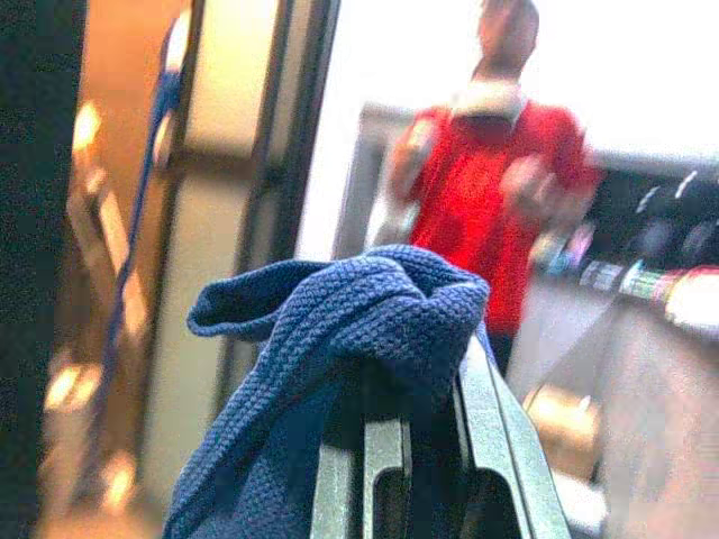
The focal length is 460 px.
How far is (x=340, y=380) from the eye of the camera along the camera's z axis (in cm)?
8.1

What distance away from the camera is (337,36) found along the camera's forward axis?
3.370 feet

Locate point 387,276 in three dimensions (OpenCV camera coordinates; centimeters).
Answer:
(0.5, 0.2, 8.1)

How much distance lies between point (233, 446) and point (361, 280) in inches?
1.82

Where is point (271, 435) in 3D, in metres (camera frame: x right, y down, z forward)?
(-0.018, 0.034, 0.091)

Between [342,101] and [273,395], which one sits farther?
[342,101]

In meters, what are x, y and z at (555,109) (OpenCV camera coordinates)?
(0.459, -0.374, 1.056)

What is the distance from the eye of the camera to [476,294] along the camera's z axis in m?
0.083

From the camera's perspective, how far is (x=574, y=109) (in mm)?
1073

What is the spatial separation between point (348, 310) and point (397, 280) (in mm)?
10

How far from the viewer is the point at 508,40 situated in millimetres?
1060

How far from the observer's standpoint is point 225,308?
0.113m

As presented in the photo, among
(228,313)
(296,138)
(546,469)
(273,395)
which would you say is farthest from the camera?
(296,138)

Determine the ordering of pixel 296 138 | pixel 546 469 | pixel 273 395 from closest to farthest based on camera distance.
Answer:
1. pixel 546 469
2. pixel 273 395
3. pixel 296 138

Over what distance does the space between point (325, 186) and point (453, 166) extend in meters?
0.324

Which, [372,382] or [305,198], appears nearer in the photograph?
[372,382]

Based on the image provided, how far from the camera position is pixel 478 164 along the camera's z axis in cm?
106.7

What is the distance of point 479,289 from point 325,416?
0.121ft

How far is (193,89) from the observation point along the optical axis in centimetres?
106.1

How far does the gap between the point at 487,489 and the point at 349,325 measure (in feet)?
0.107

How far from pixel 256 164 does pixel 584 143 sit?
29.97 inches

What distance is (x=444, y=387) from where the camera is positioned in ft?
0.248

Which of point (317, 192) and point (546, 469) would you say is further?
point (317, 192)
